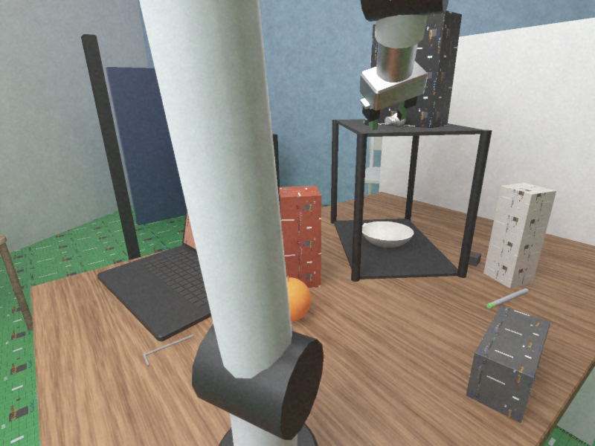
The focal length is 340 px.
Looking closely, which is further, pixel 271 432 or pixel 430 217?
pixel 430 217

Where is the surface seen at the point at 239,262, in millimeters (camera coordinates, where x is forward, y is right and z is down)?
(231, -39, 27)

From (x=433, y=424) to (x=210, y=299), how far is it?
1.141ft

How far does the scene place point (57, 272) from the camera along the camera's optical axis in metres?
2.089

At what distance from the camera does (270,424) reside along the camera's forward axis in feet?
0.887

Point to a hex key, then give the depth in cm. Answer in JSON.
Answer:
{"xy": [163, 347], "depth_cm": 56.2}

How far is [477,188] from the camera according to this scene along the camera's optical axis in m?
0.684

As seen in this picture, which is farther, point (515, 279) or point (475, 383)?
point (515, 279)

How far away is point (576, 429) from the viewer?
1.036 metres

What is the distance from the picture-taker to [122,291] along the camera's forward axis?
710 millimetres

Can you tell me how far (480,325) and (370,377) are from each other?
0.804ft

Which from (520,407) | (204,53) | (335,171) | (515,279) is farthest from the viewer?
(335,171)

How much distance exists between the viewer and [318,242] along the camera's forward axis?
0.695 meters

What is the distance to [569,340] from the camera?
56.2cm

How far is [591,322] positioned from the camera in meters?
0.605

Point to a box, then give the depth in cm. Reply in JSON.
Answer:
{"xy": [518, 233], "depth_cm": 67.6}

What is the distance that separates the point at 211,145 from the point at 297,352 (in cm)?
18.2

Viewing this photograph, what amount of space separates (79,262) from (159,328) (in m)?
1.994

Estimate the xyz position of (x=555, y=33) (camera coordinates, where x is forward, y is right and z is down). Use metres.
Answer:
(0.861, 0.649, -0.478)

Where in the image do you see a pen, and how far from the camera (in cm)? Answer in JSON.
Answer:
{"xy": [507, 298], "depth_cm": 66.4}
